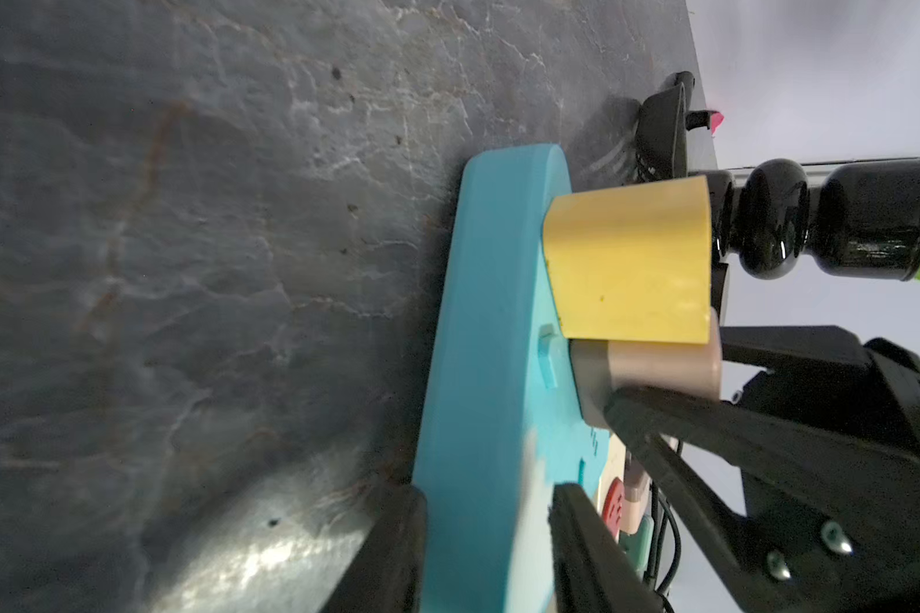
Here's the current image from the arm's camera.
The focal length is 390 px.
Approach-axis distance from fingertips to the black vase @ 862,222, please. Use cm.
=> 22.3
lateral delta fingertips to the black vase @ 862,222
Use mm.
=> right 290
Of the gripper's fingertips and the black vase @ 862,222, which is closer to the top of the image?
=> the black vase @ 862,222
